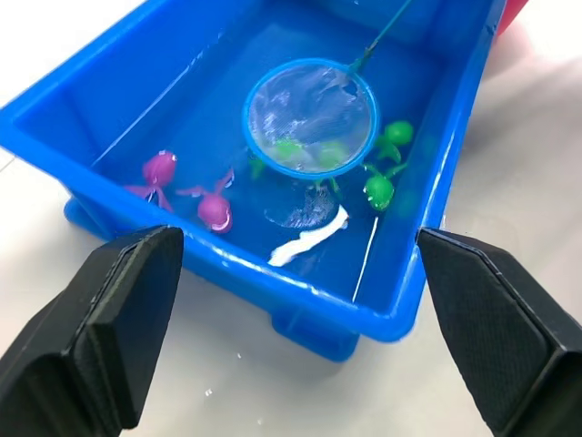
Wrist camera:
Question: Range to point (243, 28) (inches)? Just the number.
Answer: 10.7

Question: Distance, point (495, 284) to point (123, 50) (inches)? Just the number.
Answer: 7.7

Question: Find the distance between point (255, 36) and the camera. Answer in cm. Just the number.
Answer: 27.9

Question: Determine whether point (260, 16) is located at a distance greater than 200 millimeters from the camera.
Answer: yes

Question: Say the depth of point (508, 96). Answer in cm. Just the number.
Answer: 31.8

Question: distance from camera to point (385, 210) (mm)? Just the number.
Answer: 216

